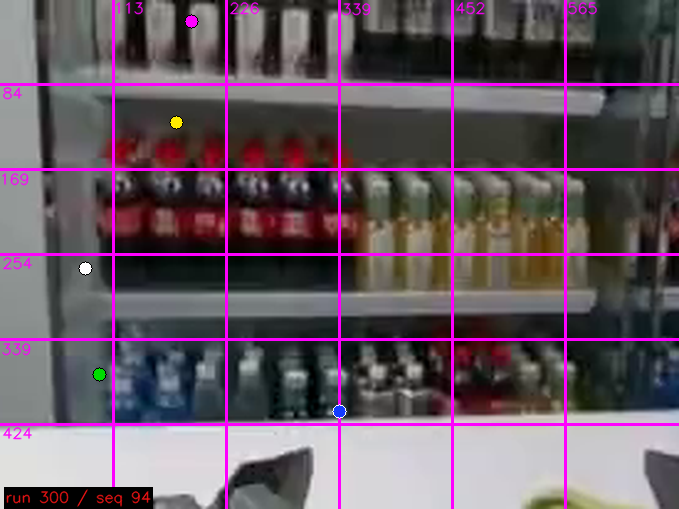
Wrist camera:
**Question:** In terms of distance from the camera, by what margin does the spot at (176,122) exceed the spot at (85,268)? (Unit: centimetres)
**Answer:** Approximately 28 cm.

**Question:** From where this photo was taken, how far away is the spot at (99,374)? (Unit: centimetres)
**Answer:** Approximately 145 cm.

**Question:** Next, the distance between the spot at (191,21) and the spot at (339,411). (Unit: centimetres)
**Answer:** Roughly 71 cm in a straight line.

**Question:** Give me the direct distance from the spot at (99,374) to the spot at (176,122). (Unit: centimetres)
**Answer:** My estimate is 52 cm.

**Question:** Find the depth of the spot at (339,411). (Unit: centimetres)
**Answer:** It's 147 cm away.

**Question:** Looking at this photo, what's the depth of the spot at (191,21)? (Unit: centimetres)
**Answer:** The spot at (191,21) sits about 137 cm away.

